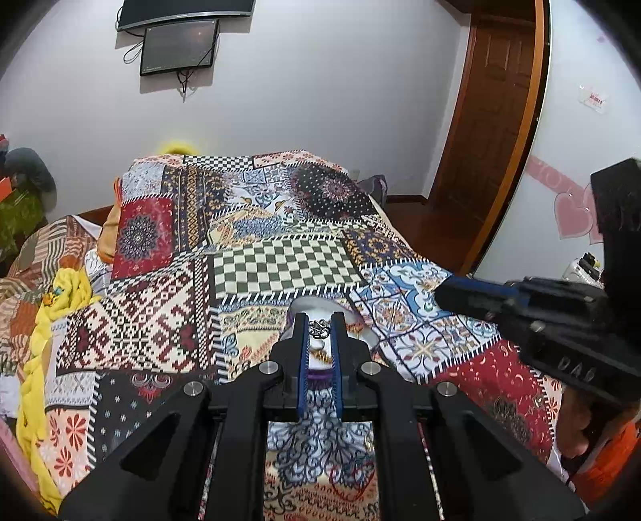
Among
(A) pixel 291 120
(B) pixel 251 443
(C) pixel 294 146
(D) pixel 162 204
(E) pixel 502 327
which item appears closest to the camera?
(B) pixel 251 443

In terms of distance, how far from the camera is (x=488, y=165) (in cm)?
145.5

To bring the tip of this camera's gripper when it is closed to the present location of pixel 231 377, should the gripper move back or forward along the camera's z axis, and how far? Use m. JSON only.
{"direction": "forward", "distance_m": 0.074}

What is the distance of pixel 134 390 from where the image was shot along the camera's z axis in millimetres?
156

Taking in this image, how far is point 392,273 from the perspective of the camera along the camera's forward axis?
1.248ft

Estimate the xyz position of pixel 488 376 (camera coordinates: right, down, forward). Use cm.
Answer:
(21.1, 15.0, 23.2)

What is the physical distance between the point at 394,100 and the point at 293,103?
767 millimetres

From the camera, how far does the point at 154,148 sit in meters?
1.046

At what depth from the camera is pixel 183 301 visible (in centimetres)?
26.5

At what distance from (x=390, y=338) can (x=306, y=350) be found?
21.1cm

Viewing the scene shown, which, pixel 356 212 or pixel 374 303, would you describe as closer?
pixel 374 303

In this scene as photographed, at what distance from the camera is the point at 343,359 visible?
0.284 ft

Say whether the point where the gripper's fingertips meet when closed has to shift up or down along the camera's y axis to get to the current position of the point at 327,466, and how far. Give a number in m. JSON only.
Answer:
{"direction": "down", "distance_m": 0.128}

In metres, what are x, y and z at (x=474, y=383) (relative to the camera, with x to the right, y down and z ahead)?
(0.184, 0.150, 0.226)

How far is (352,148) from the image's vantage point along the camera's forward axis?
163.1 cm

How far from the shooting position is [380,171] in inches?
73.38

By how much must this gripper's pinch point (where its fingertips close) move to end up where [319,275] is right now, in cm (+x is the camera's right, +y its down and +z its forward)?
(-0.2, -1.2, 21.3)

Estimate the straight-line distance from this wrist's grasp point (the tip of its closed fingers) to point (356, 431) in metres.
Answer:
0.120

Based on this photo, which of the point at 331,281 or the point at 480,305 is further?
the point at 331,281

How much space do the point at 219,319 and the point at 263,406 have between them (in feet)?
0.708

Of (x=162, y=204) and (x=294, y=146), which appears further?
(x=294, y=146)

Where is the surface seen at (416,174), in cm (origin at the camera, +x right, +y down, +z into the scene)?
(87.1, -77.0, 204.1)

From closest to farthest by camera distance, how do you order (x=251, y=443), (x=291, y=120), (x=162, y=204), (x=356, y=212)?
1. (x=251, y=443)
2. (x=162, y=204)
3. (x=356, y=212)
4. (x=291, y=120)

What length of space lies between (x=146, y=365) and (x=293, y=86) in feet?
4.911

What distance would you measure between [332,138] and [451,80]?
1.278 m

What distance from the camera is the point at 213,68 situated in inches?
36.39

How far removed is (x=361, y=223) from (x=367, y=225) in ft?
0.069
